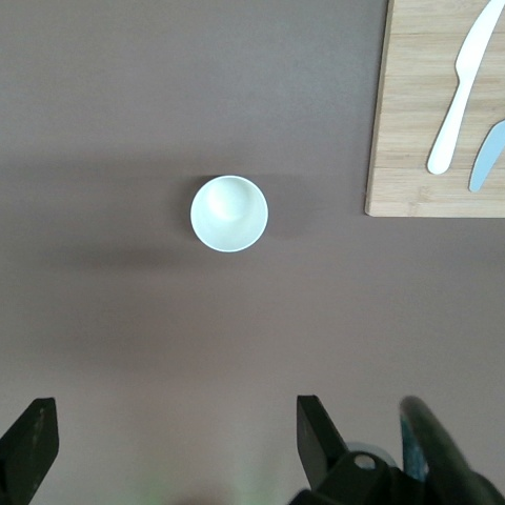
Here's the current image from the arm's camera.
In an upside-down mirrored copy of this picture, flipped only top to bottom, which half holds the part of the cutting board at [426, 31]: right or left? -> right
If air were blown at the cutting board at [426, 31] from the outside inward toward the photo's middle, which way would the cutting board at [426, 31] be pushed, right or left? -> left
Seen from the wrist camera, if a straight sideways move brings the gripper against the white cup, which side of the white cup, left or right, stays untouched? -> right
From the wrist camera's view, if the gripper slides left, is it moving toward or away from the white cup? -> away from
